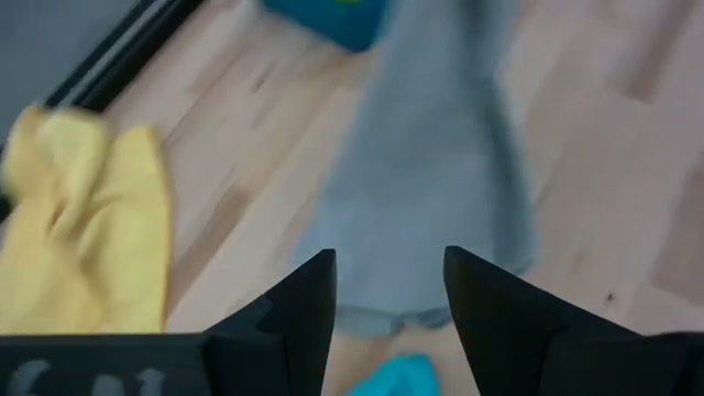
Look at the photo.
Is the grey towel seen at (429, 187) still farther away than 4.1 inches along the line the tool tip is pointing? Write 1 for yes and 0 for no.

1

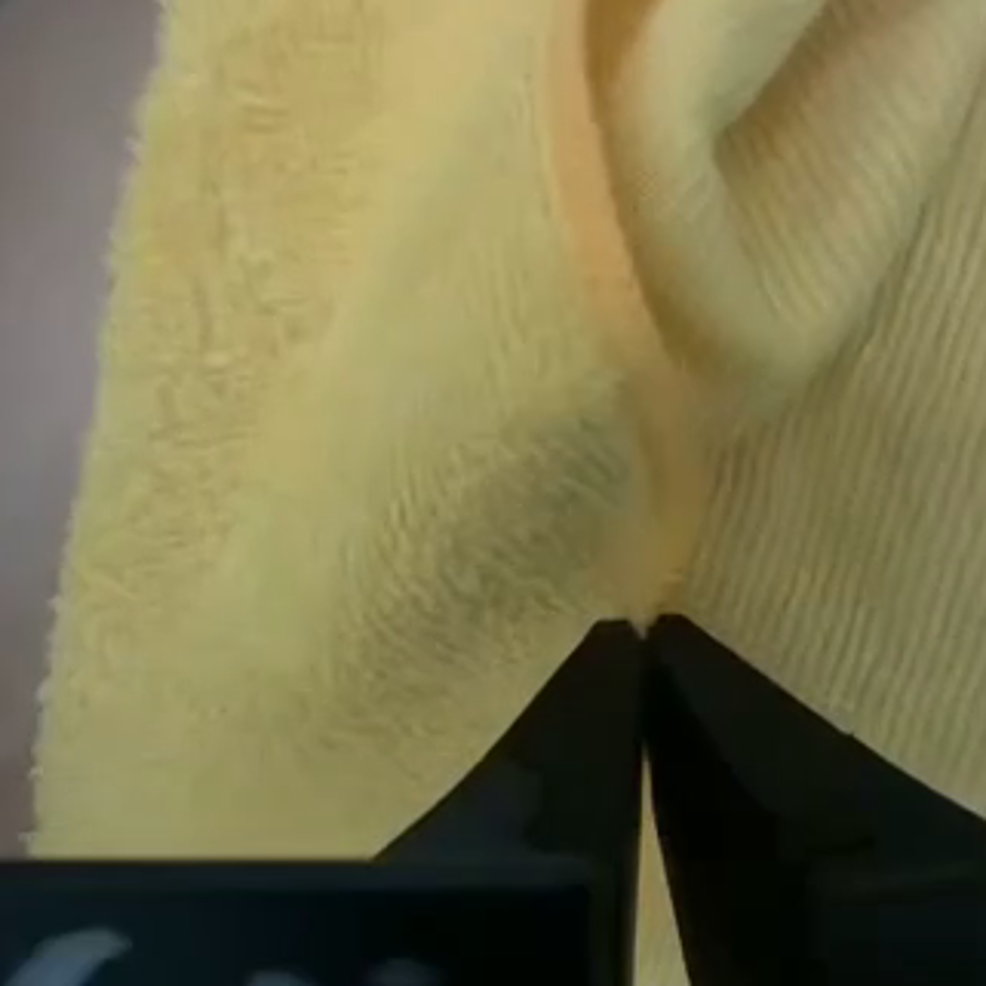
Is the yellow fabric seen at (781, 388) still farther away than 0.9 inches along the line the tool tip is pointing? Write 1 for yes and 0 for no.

0

